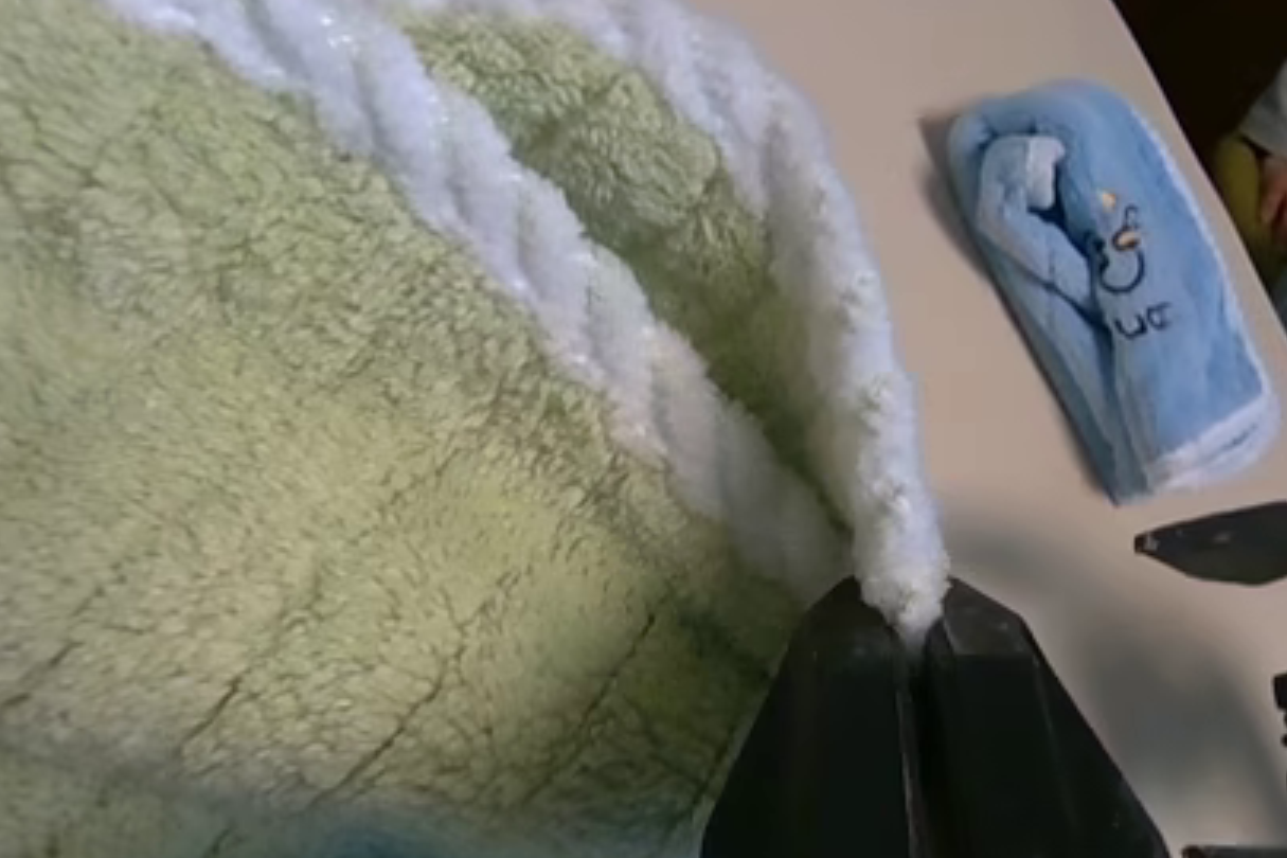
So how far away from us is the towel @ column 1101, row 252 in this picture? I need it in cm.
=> Estimated at 41.1 cm.
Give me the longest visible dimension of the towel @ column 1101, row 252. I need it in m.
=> Estimated 0.147 m.
